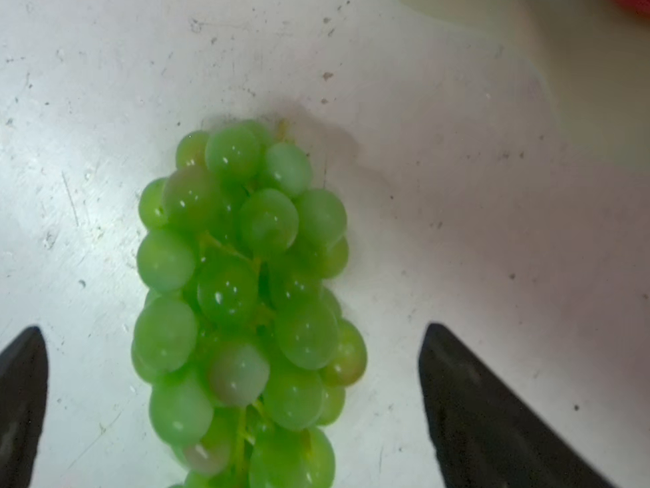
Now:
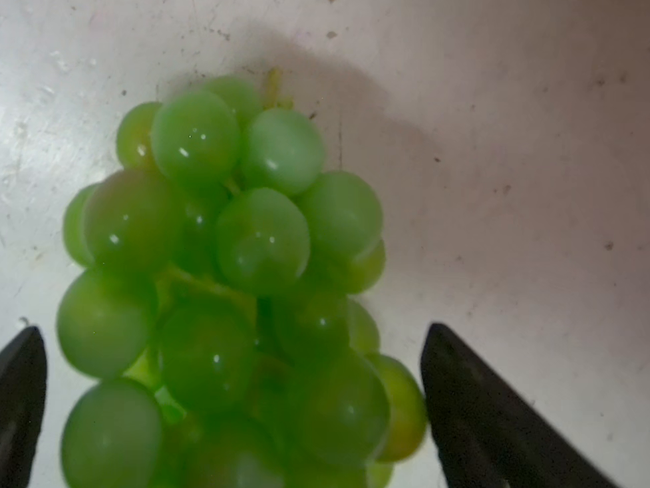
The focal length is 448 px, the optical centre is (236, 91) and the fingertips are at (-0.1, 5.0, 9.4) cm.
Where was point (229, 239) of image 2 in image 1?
[247, 218]
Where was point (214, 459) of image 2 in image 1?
[227, 350]
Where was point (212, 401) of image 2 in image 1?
[228, 319]
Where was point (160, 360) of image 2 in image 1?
[198, 290]
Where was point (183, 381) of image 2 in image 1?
[211, 304]
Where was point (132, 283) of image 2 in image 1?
[185, 238]
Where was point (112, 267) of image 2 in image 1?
[174, 226]
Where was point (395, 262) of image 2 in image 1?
[357, 267]
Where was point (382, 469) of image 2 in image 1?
[329, 392]
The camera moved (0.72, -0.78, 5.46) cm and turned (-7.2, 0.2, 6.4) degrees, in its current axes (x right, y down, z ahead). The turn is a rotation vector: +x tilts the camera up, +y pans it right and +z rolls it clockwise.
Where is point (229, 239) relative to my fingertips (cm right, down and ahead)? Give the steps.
In image 1: (247, 218)
Lens distortion: small
Corrected for the turn = (247, 218) rotated by (7.2, -0.2, -6.4) degrees = (256, 157)
Parallax in y = 157 − 239 = -82 px
Pixels from centre = 157 − 91 = 66 px
Depth = (focal length × move down − pixels from centre × move ahead) ÷ parallax = (448 × (-0.78) − 66 × 5.46) ÷ (-82) = (-349.44 − 360.36) ÷ (-82) = -709.8 ÷ (-82) = 8.7 cm
Right of the camera ≈ -0.1 cm
Down from the camera ≈ 2.7 cm
From the fingertips = (right, down, depth) − fingertips = (-0.1, 2.7, 8.7) − (-0.1, 5.0, 9.4) = (0.0, -2.3, -0.7) cm
Would closing now pinch that exact spot? no
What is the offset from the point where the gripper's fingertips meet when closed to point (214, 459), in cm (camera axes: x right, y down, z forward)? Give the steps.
In image 1: (227, 350)
Lens distortion: small
Corrected for the turn = (227, 350) rotated by (7.2, -0.2, -6.4) degrees = (250, 279)
Parallax in y = 279 − 459 = -180 px
Pixels from centre = 279 − 91 = 188 px
Depth = (focal length × move down − pixels from centre × move ahead) ÷ parallax = (448 × (-0.78) − 188 × 5.46) ÷ (-180) = (-349.44 − 1026.48) ÷ (-180) = -1375.92 ÷ (-180) = 7.6 cm
Right of the camera ≈ -0.4 cm
Down from the camera ≈ 5.8 cm
From the fingertips = (right, down, depth) − fingertips = (-0.4, 5.8, 7.6) − (-0.1, 5.0, 9.4) = (-0.3, 0.8, -1.8) cm
Would closing now pinch that exact spot? yes
